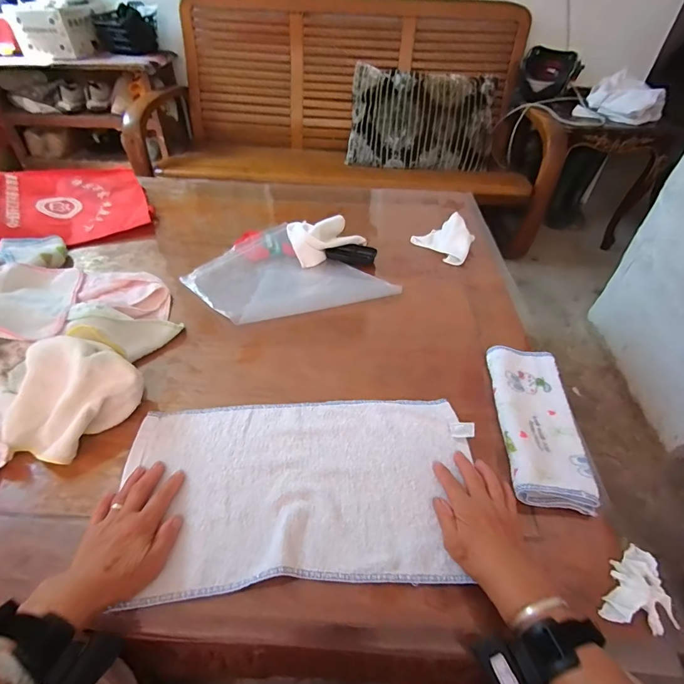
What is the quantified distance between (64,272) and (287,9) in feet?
5.056

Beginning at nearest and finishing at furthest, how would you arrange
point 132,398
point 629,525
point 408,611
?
point 408,611 → point 132,398 → point 629,525

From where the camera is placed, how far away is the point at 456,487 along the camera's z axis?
482 millimetres

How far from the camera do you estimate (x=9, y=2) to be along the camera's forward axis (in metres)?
1.476

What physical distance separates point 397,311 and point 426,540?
0.408 metres

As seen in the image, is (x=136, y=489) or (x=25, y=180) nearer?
(x=136, y=489)

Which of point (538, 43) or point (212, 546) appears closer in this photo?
point (212, 546)

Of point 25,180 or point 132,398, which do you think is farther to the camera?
point 25,180

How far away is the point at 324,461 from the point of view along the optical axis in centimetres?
51.6

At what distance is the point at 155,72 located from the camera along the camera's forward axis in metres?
1.602

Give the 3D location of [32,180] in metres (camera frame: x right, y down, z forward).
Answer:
(-0.774, -0.404, 0.966)

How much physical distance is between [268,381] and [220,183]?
0.717 metres

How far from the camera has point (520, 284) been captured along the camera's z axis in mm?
1593

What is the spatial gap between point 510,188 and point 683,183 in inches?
21.63

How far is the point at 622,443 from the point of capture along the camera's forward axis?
44.01 inches

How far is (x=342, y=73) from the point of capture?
1729 millimetres

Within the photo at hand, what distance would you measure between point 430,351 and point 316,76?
1642 millimetres

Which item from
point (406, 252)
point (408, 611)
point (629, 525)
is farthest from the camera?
point (629, 525)

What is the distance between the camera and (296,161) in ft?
5.670

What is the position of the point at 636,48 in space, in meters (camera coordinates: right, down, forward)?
(1.191, -1.188, 1.562)

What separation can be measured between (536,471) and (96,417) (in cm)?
58.5

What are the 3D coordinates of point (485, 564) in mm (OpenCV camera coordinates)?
(148, 230, 398)

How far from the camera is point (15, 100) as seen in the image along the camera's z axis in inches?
63.91
